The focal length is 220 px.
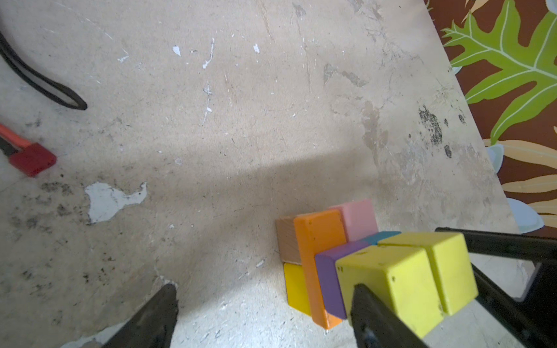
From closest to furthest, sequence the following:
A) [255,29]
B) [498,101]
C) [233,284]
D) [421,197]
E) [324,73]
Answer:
1. [233,284]
2. [255,29]
3. [324,73]
4. [421,197]
5. [498,101]

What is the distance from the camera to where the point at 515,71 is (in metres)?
0.42

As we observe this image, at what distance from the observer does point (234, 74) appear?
181mm

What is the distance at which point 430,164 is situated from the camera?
0.992 ft

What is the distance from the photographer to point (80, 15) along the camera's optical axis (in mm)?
133

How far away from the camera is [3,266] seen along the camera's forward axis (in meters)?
0.09

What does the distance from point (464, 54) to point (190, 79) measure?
0.56 metres

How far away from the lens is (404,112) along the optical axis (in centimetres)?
30.1

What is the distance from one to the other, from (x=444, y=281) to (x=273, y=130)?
14.1 centimetres

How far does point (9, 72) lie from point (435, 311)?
23.8cm

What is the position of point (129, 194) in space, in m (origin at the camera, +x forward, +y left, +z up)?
(0.125, 0.089, -0.011)

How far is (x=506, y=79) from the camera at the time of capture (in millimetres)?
427

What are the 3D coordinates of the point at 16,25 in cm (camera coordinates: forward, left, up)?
(11.5, 15.0, 7.9)

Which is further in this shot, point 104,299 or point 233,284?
point 233,284

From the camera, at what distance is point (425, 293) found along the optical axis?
0.10 m

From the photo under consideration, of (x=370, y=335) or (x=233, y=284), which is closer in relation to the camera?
(x=370, y=335)

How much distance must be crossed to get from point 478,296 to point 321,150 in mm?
136
